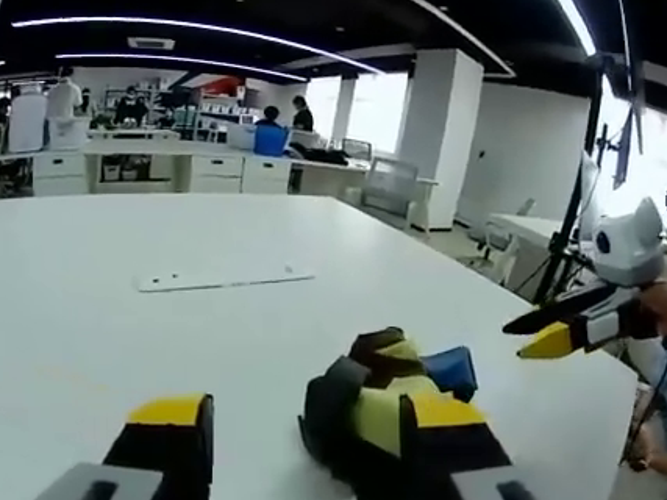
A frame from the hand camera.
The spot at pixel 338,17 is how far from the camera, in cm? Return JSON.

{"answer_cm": 360.5}

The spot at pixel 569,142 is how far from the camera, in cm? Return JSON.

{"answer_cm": 349.4}

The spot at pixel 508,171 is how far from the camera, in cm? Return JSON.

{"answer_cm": 427.6}

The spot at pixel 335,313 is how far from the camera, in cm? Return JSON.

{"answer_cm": 48.0}

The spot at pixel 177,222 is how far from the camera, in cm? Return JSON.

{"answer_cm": 69.6}

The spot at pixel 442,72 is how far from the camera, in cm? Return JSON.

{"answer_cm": 380.0}

